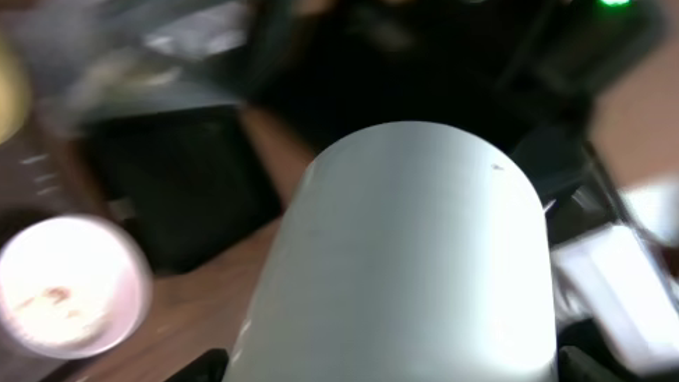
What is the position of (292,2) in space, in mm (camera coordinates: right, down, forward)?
(-17, -71, 176)

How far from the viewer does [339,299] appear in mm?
78

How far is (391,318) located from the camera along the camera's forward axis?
0.074 meters

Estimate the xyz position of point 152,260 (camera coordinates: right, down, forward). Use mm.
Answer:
(-209, 79, 530)

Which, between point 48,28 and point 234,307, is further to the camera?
point 234,307

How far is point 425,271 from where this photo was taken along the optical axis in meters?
0.080

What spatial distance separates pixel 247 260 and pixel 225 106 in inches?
9.51

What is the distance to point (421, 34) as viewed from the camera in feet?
0.565

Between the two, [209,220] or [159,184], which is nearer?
[159,184]

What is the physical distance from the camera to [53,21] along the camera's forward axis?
51.8 cm

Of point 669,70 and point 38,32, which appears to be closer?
point 38,32

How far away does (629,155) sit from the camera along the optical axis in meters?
0.728

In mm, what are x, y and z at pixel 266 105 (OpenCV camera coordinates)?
(-30, -35, 195)

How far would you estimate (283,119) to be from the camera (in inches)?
7.54

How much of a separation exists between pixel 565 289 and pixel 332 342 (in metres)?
0.292

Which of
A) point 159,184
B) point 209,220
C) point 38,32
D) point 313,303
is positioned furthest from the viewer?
point 209,220

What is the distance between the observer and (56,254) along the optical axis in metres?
0.433

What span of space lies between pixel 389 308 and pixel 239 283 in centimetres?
59.4

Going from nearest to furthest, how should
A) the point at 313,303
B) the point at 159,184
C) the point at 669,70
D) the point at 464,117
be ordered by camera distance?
the point at 313,303 → the point at 464,117 → the point at 159,184 → the point at 669,70

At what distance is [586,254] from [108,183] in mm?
482

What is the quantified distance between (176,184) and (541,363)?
585mm

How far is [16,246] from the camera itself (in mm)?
413
